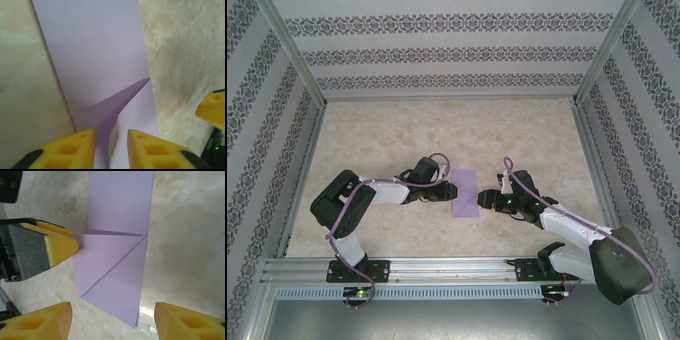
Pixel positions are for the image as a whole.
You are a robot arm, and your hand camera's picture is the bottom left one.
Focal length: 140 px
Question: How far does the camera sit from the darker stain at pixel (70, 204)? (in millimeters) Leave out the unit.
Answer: 228

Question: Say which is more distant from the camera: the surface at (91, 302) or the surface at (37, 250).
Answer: surface at (91, 302)

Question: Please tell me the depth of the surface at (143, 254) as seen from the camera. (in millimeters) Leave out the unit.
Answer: 138

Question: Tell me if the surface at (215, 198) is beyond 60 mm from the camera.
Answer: Yes

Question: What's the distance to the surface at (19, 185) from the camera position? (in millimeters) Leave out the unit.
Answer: 169

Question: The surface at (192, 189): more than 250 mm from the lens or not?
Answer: No

